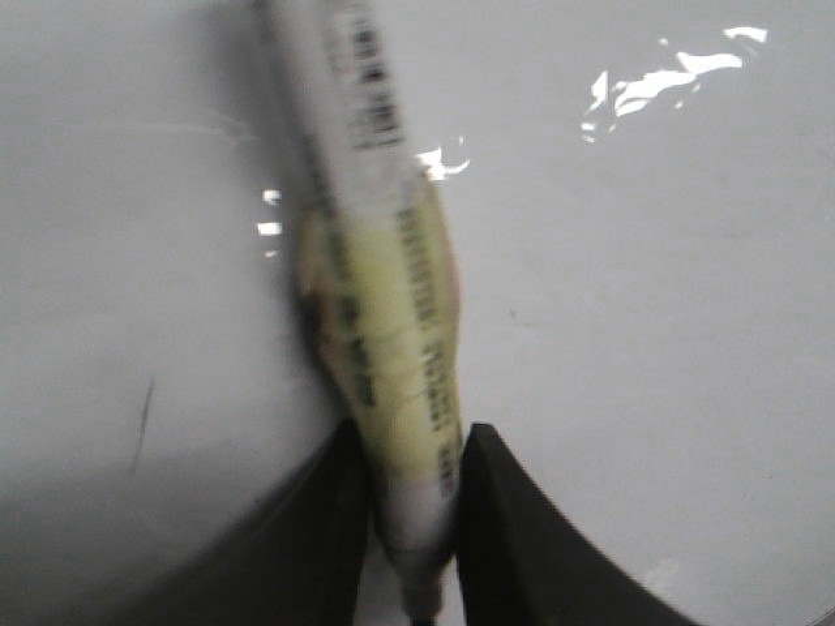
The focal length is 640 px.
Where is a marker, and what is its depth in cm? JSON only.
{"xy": [379, 283], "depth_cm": 9.2}
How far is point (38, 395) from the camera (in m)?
0.104
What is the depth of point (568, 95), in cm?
12.5
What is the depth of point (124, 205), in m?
0.104
